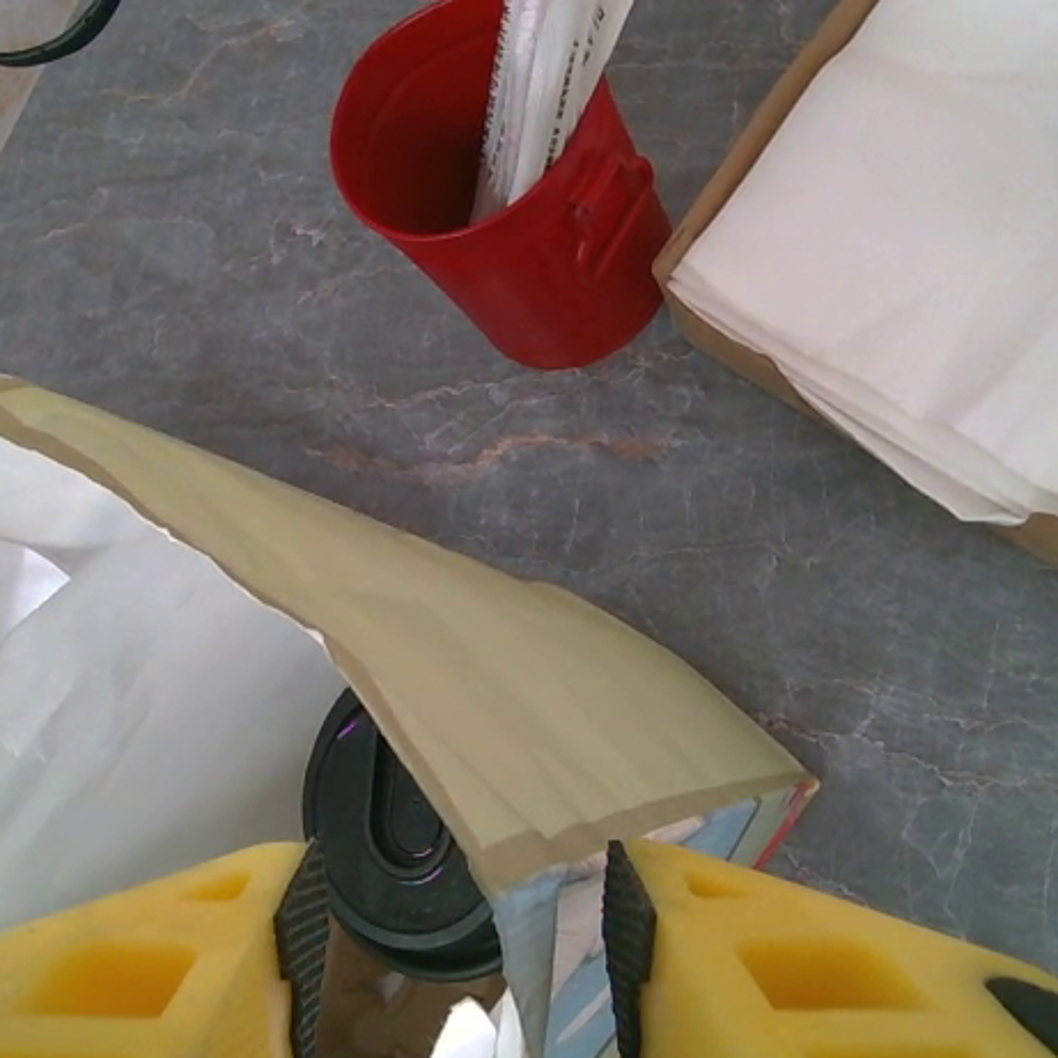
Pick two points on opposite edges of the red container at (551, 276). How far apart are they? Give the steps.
Real size ≈ 14.4 cm
Edges: (371, 46), (654, 310)
Size in pixels = sqrt((654 - 371)^2 + (310 - 46)^2) = 387 px
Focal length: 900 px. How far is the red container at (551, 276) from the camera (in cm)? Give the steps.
Distance from the camera = focal length * real size / size in pixels = 900 * 14.4 / 387 = 33.5 cm
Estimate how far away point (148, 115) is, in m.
0.542
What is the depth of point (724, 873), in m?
0.081
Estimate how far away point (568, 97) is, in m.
0.262
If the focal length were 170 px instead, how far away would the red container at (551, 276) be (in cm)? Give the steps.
Distance from the camera = focal length * real size / size in pixels = 170 * 14.4 / 387 = 6.3 cm
